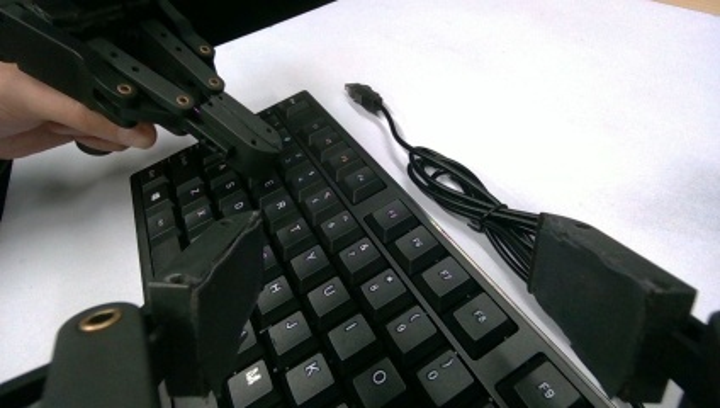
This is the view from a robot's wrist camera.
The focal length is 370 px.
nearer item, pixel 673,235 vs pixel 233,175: Pixel 673,235.
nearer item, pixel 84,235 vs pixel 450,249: Pixel 450,249.
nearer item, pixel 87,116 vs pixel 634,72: Pixel 87,116.
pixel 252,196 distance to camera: 19.7 cm.
